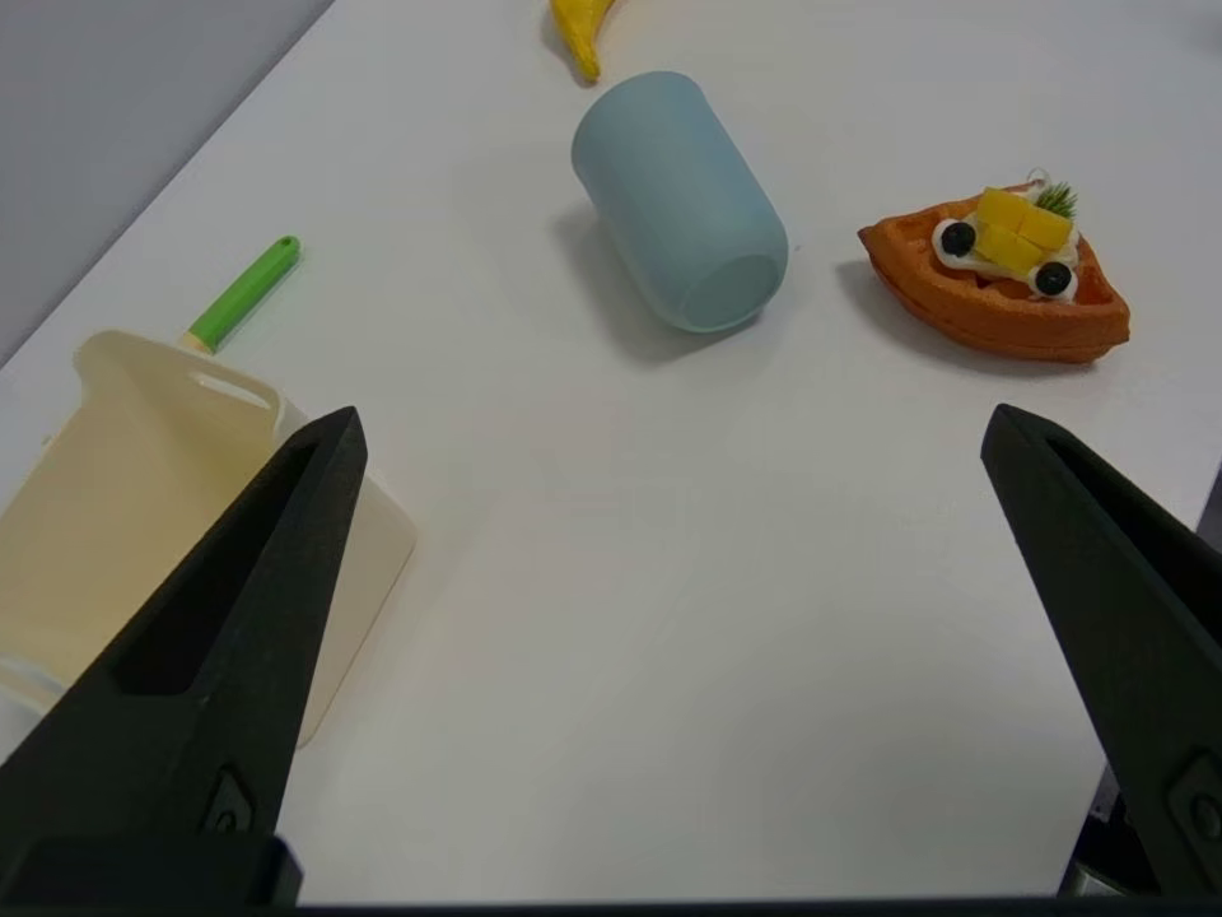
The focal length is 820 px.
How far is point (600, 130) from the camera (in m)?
0.37
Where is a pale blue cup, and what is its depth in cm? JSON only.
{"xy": [688, 214], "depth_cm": 34.2}
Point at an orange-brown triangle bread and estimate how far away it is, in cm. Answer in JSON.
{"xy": [987, 313], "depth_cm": 33.5}
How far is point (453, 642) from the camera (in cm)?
35.4
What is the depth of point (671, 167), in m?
0.35
